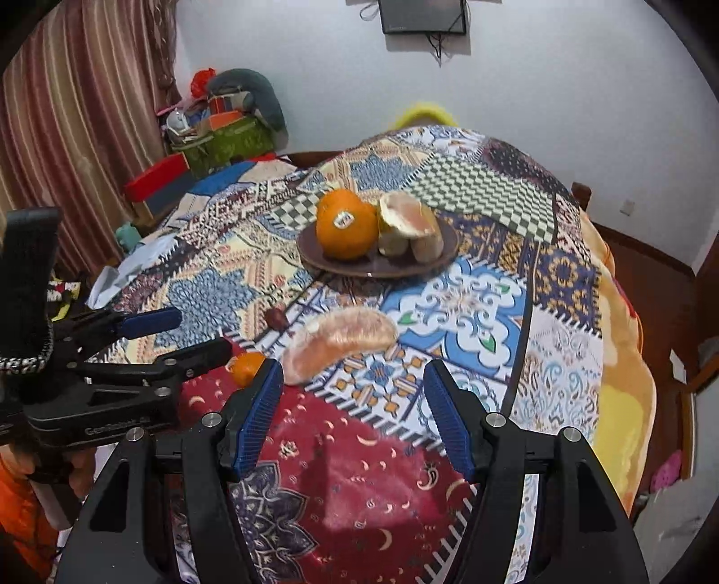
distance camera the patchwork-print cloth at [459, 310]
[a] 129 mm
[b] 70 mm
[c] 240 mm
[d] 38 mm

c

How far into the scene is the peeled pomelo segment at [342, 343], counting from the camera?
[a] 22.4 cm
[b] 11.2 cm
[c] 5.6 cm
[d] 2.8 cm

a

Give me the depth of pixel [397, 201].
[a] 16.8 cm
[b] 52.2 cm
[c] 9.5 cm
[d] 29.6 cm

d

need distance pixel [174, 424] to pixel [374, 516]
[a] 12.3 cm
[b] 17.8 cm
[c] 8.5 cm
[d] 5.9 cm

a

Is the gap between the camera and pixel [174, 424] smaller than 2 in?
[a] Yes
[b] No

b

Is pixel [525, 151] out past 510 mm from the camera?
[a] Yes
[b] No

a

